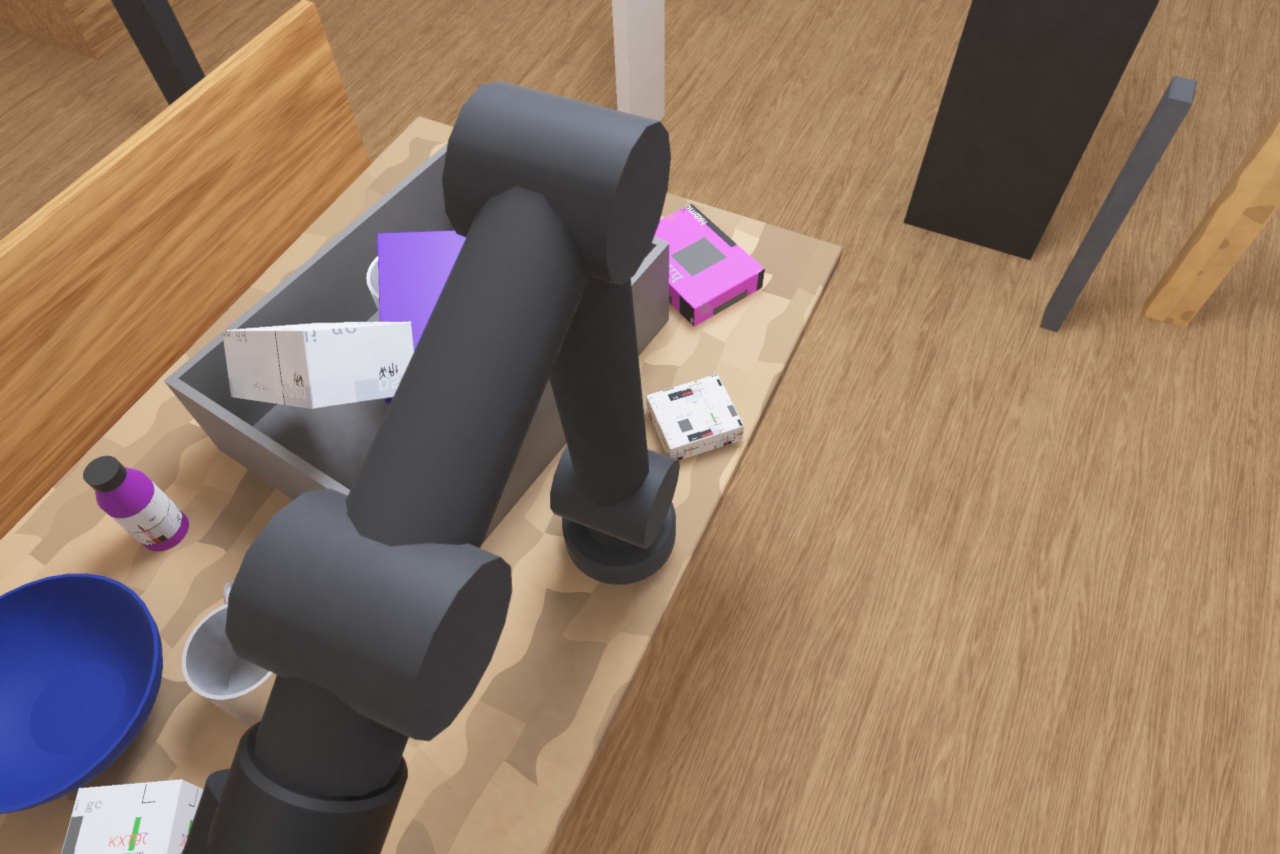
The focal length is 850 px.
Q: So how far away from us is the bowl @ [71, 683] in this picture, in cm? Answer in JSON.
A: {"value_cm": 74.9}
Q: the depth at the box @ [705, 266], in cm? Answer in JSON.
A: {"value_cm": 97.4}
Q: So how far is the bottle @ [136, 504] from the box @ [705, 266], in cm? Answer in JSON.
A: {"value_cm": 62.0}
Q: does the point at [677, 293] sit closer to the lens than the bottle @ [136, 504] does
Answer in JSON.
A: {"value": false}
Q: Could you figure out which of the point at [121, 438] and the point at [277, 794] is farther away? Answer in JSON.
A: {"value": "point at [121, 438]"}
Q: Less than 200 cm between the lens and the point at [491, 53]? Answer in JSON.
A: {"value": false}
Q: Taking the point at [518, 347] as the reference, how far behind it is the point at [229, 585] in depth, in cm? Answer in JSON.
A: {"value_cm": 34.3}
